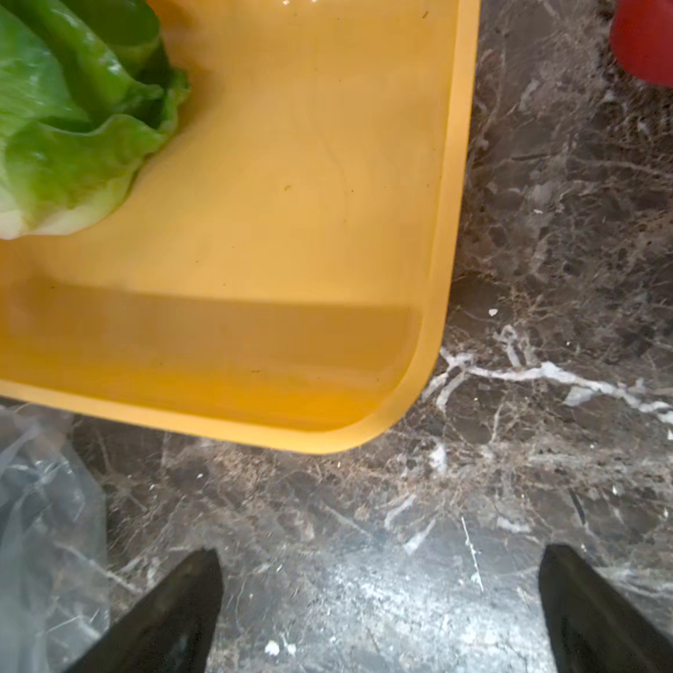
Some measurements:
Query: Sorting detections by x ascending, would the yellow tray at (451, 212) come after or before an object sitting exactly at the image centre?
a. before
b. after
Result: b
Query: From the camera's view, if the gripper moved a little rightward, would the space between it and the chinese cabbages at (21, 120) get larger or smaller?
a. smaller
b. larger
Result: b
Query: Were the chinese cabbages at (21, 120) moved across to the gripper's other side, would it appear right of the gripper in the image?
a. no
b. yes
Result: b
